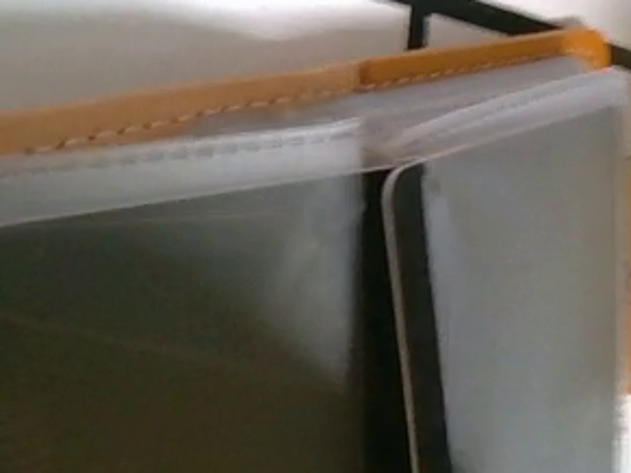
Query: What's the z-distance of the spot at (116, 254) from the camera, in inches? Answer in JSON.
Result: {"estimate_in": 2.8}
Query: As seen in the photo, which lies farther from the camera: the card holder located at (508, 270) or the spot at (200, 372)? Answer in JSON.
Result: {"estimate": "card holder located at (508, 270)"}
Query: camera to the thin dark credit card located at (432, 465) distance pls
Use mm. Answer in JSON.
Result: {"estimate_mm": 89}
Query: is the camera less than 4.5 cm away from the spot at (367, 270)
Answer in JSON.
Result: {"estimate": false}
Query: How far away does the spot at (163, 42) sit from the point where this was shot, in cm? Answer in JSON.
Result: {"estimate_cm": 8.6}
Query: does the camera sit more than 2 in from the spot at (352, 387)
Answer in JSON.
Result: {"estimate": true}
